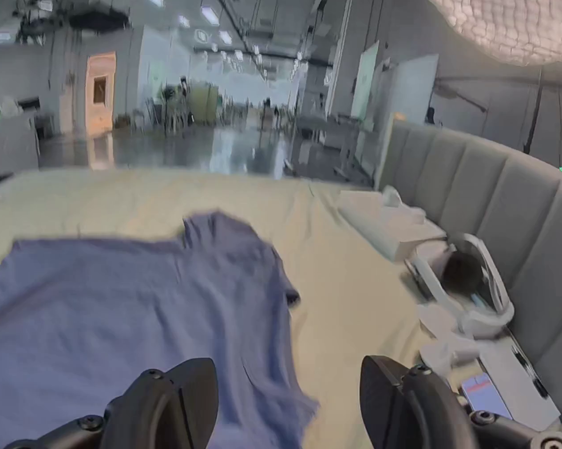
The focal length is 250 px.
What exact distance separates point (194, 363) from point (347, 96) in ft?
20.989

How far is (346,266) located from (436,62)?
9.005ft

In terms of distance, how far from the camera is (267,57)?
610.3cm

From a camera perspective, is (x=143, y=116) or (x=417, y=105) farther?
(x=143, y=116)

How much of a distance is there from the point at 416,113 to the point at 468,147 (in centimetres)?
240.3

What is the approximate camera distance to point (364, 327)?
0.378 meters

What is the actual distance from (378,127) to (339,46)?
124.54 inches

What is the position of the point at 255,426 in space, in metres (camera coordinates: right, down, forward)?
(-0.030, 0.217, 0.213)

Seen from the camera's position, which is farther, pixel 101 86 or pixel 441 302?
pixel 101 86

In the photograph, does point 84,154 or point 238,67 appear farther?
point 238,67

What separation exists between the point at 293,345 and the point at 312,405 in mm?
101

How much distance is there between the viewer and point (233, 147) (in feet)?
14.637

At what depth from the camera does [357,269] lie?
530 millimetres

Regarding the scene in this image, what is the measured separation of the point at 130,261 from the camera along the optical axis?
17.30 inches

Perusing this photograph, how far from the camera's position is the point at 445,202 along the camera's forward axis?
65.6cm

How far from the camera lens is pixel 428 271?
0.460m

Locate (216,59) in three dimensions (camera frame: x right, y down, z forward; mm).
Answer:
(-1772, -4651, 6022)

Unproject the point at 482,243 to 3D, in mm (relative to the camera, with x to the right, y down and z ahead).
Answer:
(409, 27, 408)

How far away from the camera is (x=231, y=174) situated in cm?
105.0

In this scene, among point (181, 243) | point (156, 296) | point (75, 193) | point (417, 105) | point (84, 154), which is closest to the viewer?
point (156, 296)

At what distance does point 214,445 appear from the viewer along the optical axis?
0.592ft

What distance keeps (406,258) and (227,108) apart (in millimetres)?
6912

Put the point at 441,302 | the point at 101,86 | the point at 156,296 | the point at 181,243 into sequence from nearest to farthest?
the point at 156,296 < the point at 441,302 < the point at 181,243 < the point at 101,86
